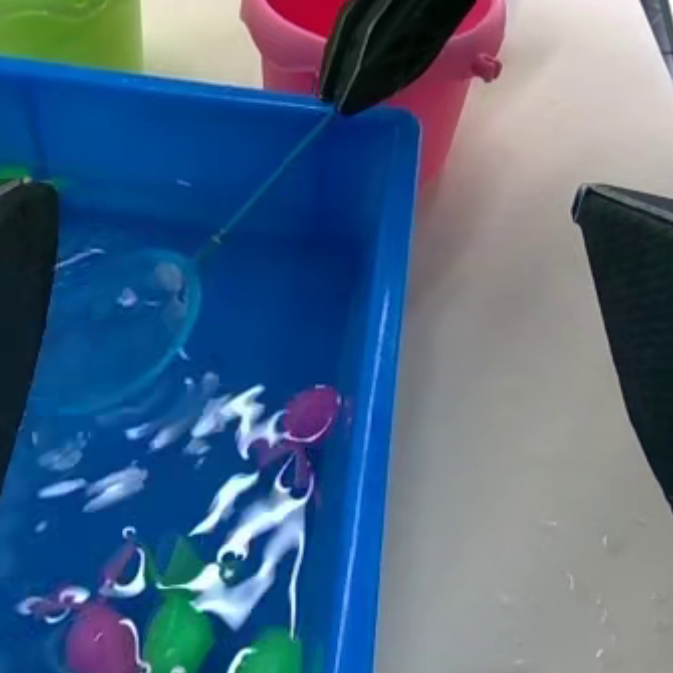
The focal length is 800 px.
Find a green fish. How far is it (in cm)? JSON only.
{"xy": [177, 635], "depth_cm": 22.5}
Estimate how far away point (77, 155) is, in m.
0.343
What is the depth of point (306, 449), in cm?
27.0
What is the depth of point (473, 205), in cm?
37.9
